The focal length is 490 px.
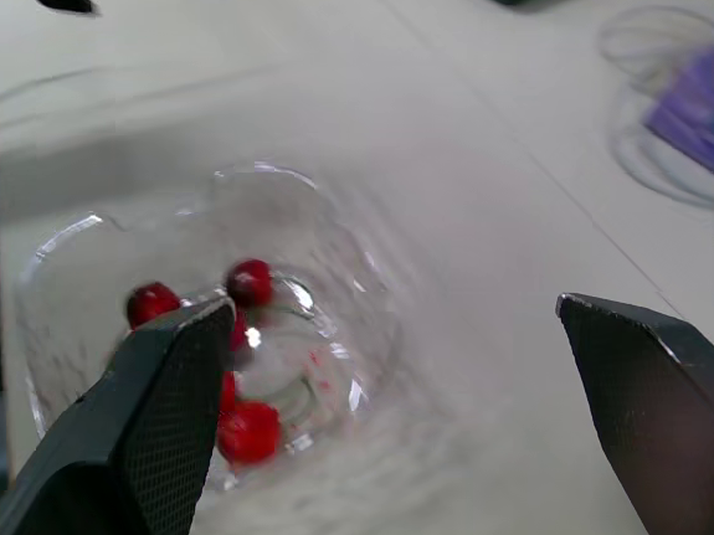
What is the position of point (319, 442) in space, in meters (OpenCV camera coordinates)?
(-0.020, 0.091, 0.255)

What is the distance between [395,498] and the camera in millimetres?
239

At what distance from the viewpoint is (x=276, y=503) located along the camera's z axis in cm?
23.6

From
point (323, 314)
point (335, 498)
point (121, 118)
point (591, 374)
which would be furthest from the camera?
point (121, 118)

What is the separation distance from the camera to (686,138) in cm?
37.6

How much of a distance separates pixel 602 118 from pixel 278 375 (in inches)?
13.36

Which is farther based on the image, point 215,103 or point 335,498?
point 215,103

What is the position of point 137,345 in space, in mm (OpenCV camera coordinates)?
(-32, 11, 71)

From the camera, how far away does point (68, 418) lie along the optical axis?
0.06 metres

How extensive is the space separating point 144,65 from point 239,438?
35.4 centimetres

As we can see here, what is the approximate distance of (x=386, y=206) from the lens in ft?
1.13

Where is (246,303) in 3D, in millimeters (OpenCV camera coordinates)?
(-67, 22, 295)

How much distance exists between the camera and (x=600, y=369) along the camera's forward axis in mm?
86

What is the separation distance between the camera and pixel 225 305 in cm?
9.9

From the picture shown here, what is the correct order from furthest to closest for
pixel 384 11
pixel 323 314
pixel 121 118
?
1. pixel 384 11
2. pixel 121 118
3. pixel 323 314

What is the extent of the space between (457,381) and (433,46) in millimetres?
334

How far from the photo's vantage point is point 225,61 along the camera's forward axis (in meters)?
0.44

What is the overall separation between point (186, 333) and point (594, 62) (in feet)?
1.63

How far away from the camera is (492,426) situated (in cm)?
25.9

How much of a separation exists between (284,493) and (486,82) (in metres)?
0.37

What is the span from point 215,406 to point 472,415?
202 mm

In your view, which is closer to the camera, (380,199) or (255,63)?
(380,199)
